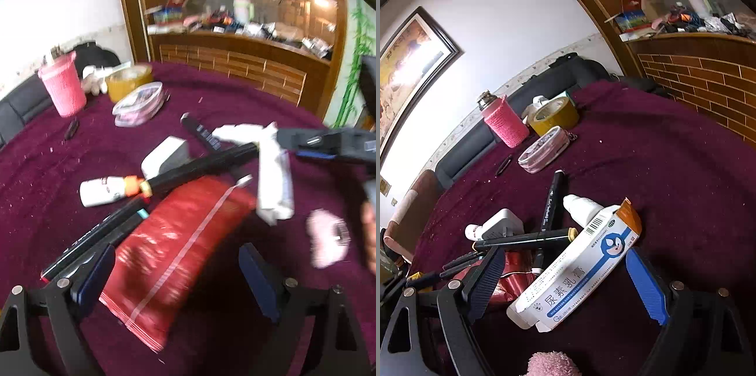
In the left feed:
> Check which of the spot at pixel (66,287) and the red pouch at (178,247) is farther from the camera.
My answer is the red pouch at (178,247).
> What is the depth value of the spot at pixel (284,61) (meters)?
0.595 meters.
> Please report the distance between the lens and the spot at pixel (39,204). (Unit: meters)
The camera is 0.195 meters from the spot at pixel (39,204).
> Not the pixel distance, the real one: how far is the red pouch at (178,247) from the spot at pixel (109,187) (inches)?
Just about 3.9 inches.
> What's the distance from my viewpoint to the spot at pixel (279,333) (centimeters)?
It's roughly 4.0 centimeters from the lens.
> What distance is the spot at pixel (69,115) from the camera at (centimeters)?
33.5 centimeters or so.
